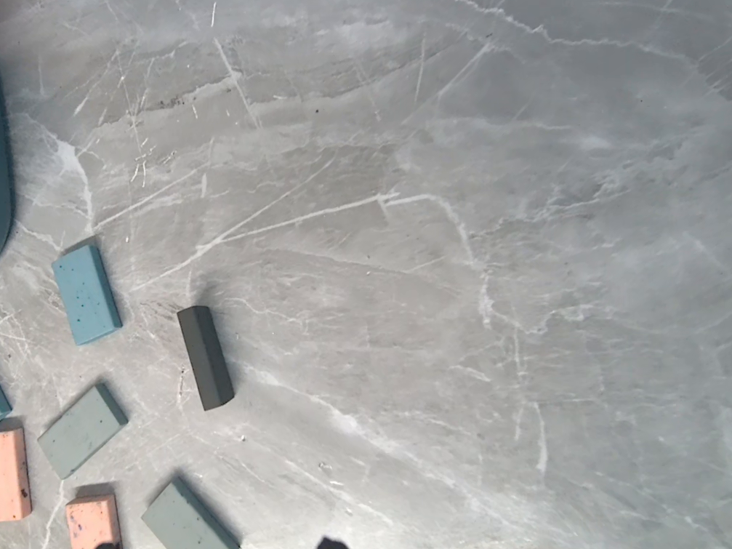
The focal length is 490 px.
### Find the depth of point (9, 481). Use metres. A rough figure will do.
Looking through the camera, point (9, 481) is about 0.22 m away.

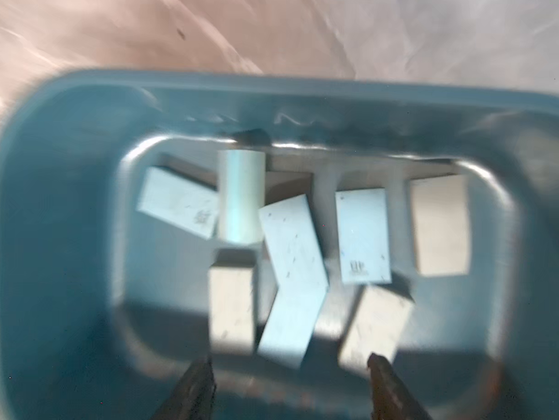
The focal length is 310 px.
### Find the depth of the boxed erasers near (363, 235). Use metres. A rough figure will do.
Looking through the camera, the boxed erasers near (363, 235) is about 0.15 m away.

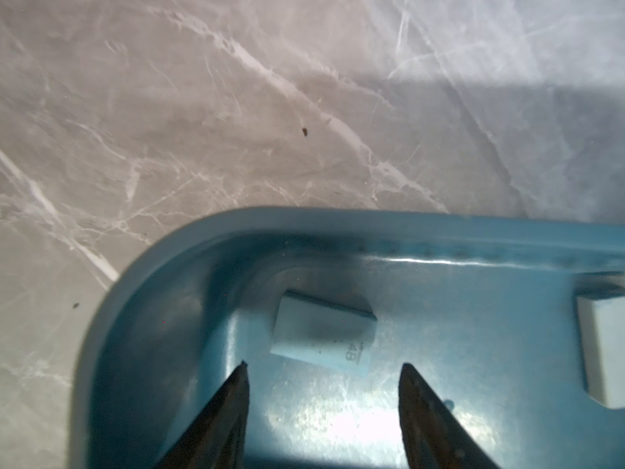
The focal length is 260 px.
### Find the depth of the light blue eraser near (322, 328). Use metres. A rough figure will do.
Looking through the camera, the light blue eraser near (322, 328) is about 0.12 m away.

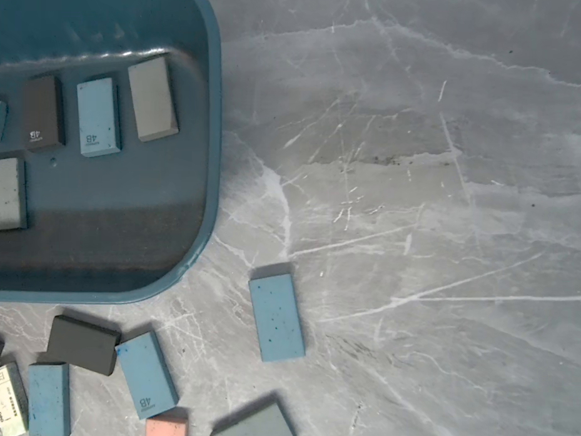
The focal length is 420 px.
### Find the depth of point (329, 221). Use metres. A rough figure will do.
Looking through the camera, point (329, 221) is about 0.26 m away.

